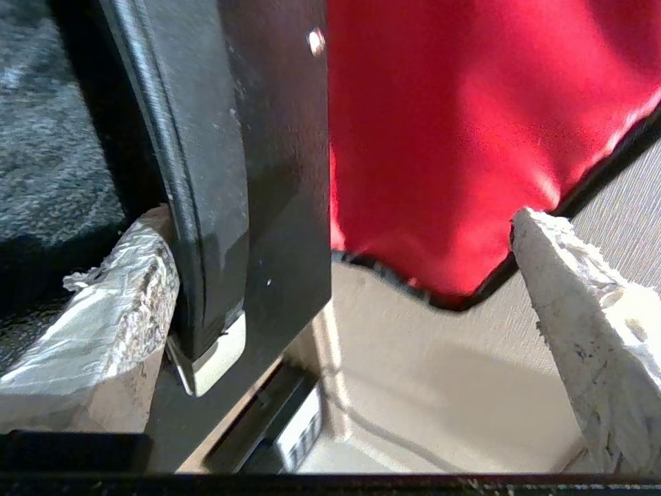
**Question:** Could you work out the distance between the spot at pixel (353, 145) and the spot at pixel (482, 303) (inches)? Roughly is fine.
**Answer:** 6 inches

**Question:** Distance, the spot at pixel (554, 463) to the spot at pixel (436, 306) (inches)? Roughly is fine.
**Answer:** Roughly 9 inches.

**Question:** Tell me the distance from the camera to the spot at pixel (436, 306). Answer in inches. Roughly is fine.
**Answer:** It's 14 inches away.

